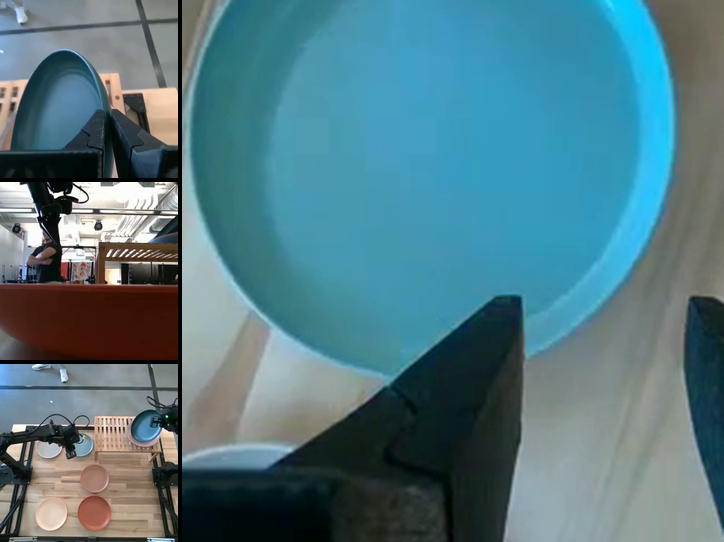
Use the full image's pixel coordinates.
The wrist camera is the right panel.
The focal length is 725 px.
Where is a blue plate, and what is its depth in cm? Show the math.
Pixel: (430, 110)
Opposite edges: (189, 166), (670, 83)
Span in the image = sqrt((670 - 189)**2 + (166 - 83)**2) = 488 px
Physical span ~ 18.8 cm
Depth = focal length * physical span / span in the image = 725 * 18.8 / 488 = 27.9 cm
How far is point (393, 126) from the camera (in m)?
0.289
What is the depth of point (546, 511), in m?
0.274
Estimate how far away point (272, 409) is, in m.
0.290
